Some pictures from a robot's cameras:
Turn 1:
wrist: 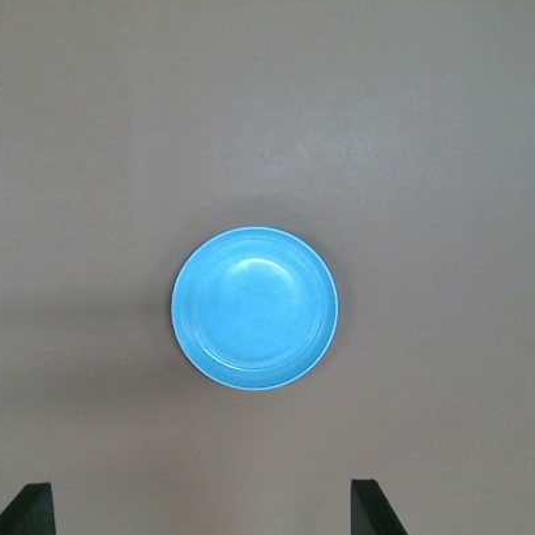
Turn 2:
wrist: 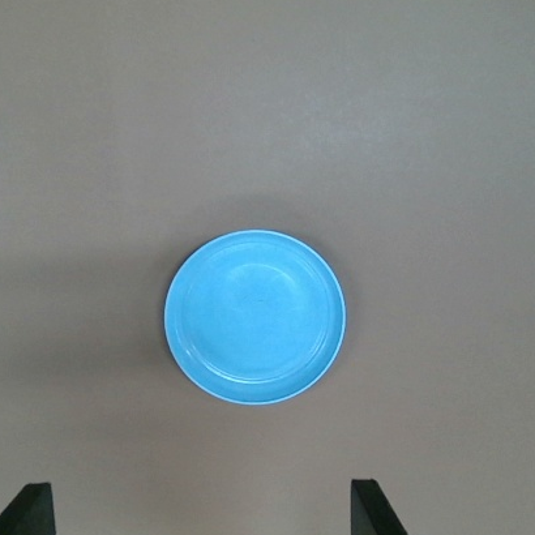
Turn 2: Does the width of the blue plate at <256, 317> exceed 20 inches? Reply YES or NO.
NO.
